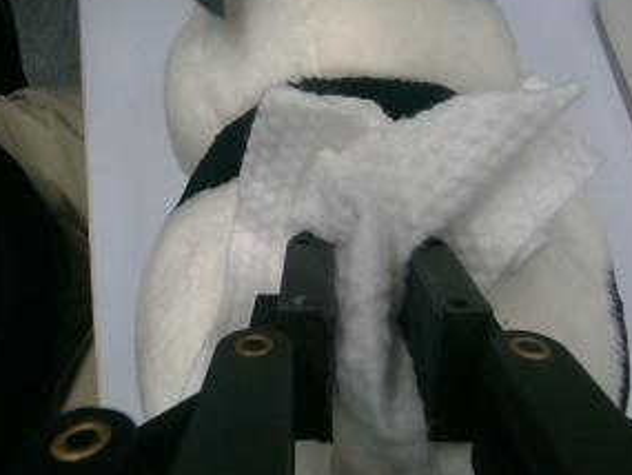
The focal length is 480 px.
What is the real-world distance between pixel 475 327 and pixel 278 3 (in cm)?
12.5

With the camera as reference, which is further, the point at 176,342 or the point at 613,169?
the point at 613,169

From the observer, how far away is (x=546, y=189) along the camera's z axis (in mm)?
102

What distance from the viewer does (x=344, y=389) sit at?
85mm

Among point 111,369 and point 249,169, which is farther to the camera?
point 111,369

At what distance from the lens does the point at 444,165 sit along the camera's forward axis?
0.309ft

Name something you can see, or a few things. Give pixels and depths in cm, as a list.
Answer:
- bunched white wipe (411,167): 9.5 cm

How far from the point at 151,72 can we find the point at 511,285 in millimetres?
244

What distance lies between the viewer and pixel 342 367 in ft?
0.28

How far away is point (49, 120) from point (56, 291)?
0.14 m

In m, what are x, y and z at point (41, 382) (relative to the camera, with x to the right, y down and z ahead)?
(-0.167, 0.088, 0.291)

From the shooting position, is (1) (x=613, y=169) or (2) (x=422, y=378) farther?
(1) (x=613, y=169)

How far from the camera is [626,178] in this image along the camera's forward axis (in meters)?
0.26

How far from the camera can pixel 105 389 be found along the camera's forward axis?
21.4 centimetres

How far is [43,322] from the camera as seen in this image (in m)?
0.30

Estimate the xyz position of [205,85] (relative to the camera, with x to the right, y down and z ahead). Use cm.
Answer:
(-3.7, -5.1, 16.1)

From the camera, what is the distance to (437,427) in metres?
0.08

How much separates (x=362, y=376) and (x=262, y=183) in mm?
49
